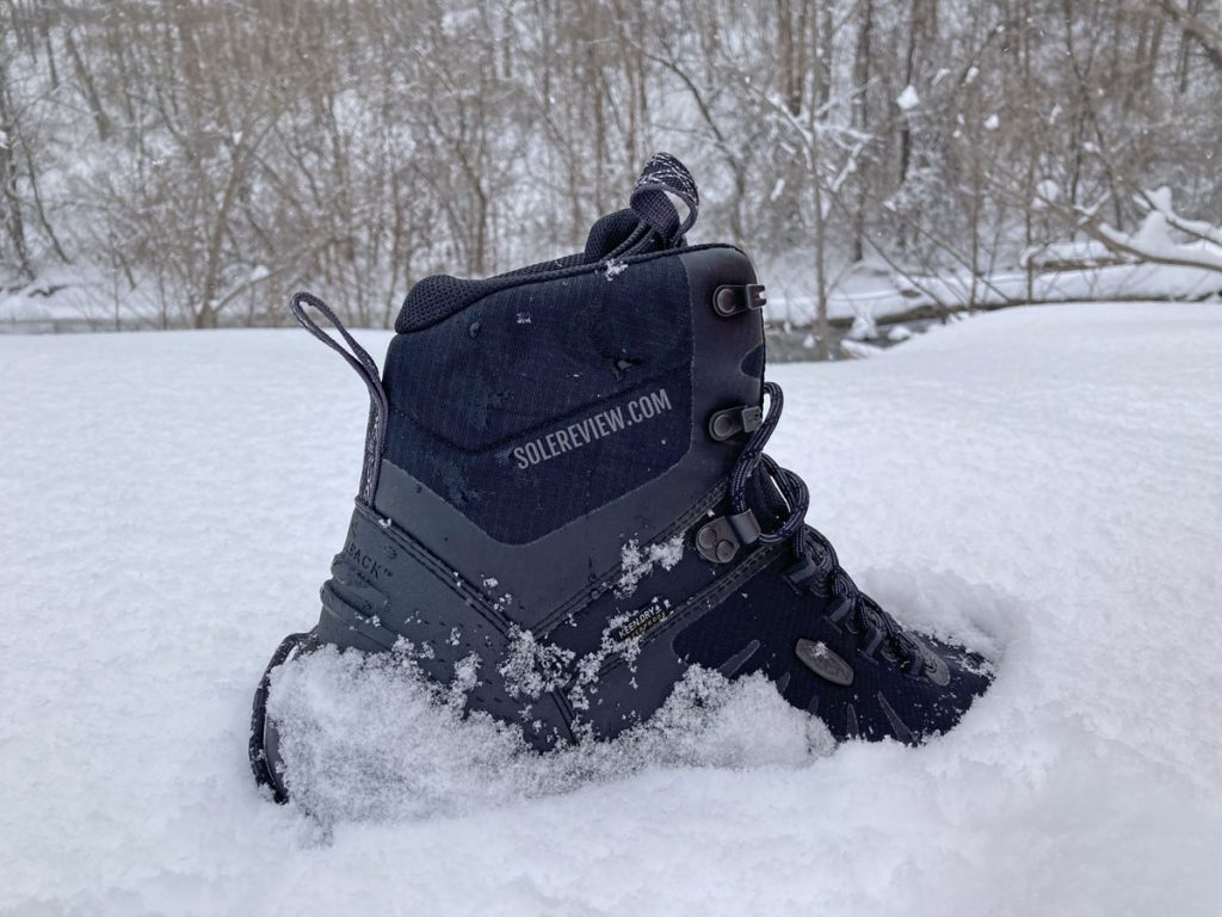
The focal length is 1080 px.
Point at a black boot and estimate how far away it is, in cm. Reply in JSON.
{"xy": [605, 503], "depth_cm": 44.2}
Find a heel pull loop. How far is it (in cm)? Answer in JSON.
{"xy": [366, 377], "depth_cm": 44.4}
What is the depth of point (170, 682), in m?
0.51
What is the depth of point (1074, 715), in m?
0.46
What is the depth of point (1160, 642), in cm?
52.0
